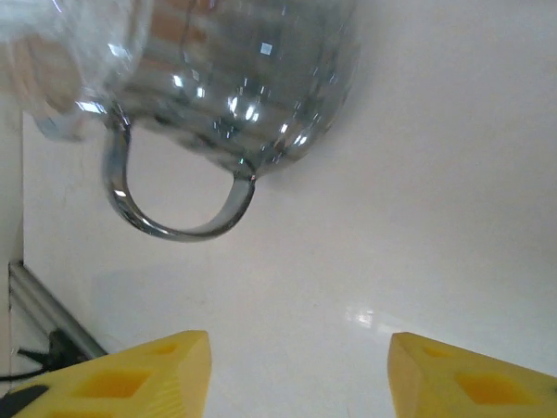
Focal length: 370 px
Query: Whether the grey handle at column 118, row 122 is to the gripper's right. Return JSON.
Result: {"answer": false}
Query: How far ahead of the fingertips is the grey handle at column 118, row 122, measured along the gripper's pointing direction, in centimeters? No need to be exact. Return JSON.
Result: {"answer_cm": 5}
